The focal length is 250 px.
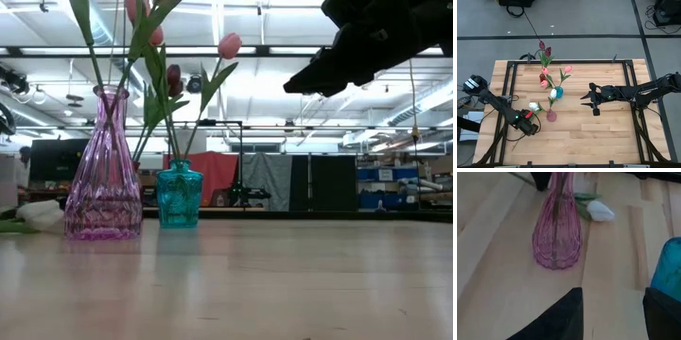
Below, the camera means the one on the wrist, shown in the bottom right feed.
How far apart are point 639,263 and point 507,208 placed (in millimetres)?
231

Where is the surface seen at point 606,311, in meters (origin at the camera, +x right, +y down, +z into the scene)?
(0.046, 0.067, 0.297)

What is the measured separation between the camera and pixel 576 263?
347mm

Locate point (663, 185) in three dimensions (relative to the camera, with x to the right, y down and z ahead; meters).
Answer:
(0.210, -0.157, 0.529)

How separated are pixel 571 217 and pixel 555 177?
5.3 cm

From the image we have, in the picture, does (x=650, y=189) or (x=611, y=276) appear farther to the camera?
(x=650, y=189)

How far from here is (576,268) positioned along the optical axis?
1.117 ft

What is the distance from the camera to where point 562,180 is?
10.67 inches

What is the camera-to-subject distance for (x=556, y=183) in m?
0.275

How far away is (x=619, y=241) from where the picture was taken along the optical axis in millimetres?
387

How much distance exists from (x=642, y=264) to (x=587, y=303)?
0.110m

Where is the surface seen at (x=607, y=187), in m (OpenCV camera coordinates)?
(0.080, -0.139, 0.497)

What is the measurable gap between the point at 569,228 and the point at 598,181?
24.4 centimetres

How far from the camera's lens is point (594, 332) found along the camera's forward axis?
27.6 cm

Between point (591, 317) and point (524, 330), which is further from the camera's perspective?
point (591, 317)

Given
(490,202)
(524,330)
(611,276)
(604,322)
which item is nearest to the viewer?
(524,330)

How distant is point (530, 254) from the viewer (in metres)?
0.353

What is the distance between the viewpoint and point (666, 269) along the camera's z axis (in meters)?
0.272

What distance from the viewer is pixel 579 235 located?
32.4cm

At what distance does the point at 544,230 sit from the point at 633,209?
21.4 centimetres

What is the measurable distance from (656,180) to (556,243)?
1.129 ft

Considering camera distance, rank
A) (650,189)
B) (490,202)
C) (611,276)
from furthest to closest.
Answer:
1. (650,189)
2. (490,202)
3. (611,276)

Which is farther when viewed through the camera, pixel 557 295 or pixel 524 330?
pixel 557 295
